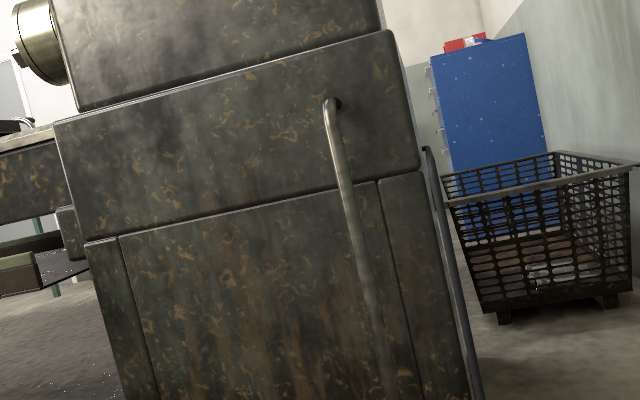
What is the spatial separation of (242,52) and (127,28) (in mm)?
238

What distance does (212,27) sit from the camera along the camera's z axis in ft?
3.302

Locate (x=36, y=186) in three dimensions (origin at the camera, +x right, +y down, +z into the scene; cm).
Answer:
(-64.5, -3.1, 121.8)

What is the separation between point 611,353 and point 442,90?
1686 mm

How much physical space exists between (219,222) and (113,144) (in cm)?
24.6

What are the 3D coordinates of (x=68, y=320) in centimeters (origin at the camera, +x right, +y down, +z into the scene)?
(-148.7, 71.2, 316.5)

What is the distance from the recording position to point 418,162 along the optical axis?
0.891m

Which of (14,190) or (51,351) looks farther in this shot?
(51,351)

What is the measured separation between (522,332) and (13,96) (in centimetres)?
463.2

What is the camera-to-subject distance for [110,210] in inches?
39.65

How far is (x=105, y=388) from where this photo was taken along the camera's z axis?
1860mm

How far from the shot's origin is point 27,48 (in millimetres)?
1216

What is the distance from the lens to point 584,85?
1.859 metres

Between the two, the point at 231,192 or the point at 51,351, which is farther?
the point at 51,351

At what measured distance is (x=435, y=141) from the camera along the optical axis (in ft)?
13.093

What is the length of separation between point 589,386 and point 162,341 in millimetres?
910

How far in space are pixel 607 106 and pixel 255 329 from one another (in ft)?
4.404

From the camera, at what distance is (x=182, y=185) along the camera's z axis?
0.973 m

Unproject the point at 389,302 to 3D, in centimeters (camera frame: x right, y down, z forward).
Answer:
(12.1, 17.8, 92.9)

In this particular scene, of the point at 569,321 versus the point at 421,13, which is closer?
the point at 569,321

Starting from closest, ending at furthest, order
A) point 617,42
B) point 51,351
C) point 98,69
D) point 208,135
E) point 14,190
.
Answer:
point 208,135
point 98,69
point 14,190
point 617,42
point 51,351

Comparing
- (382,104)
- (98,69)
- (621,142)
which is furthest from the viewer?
(621,142)

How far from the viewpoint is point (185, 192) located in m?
0.974
